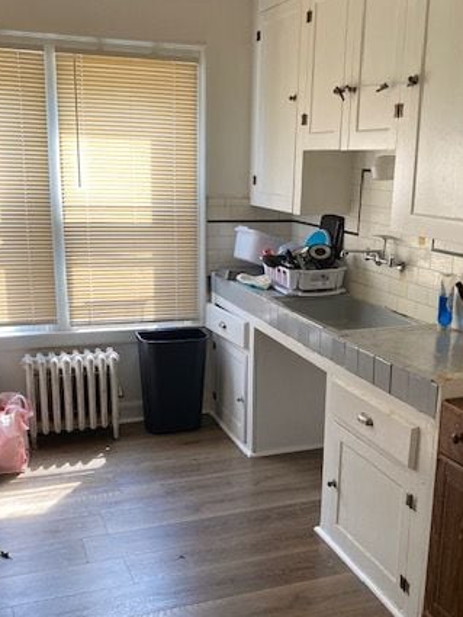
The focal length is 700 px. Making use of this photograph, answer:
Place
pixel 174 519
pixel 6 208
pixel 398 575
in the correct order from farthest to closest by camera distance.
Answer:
pixel 6 208, pixel 174 519, pixel 398 575

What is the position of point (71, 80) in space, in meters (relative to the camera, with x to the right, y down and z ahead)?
(-0.86, -1.22, 3.91)

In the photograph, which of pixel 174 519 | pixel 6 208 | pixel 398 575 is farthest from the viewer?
pixel 6 208

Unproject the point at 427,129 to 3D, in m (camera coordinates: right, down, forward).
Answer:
(0.70, -0.63, 2.56)

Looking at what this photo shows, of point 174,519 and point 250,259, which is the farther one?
point 250,259

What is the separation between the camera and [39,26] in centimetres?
378

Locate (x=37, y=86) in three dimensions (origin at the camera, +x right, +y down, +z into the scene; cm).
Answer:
(-103, -117, 386)

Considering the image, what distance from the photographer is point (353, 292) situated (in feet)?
12.2

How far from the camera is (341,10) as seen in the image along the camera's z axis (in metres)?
3.13

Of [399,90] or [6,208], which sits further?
[6,208]

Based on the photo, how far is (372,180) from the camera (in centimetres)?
354

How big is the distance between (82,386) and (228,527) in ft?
4.33

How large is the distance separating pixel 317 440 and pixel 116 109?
217cm

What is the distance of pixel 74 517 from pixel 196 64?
257 cm

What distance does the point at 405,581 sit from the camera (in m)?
2.38

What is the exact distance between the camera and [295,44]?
142 inches

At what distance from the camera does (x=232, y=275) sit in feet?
13.6

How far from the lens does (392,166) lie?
10.6 ft

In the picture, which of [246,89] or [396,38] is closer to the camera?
[396,38]

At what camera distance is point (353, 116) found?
10.1ft

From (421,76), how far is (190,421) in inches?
93.8

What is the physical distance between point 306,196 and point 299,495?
4.95 feet

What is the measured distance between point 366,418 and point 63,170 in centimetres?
234
